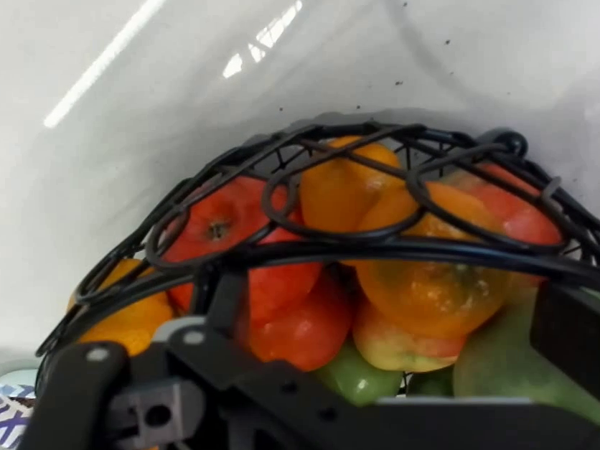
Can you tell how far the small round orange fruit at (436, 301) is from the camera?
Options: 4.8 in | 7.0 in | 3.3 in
7.0 in
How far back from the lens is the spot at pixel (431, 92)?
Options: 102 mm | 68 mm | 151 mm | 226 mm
226 mm
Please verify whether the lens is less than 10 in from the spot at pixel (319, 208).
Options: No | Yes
Yes
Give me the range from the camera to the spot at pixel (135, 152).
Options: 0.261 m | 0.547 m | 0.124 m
0.261 m
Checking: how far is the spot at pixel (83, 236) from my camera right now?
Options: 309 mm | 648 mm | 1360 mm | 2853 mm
309 mm
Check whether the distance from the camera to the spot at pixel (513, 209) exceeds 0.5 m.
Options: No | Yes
No
